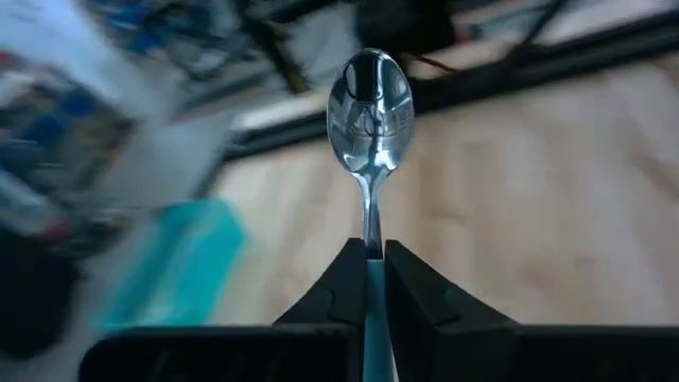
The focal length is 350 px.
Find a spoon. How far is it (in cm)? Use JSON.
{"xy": [371, 110], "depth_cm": 11.6}
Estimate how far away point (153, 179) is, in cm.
293.0
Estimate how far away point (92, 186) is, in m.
3.356
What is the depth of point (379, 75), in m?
0.115
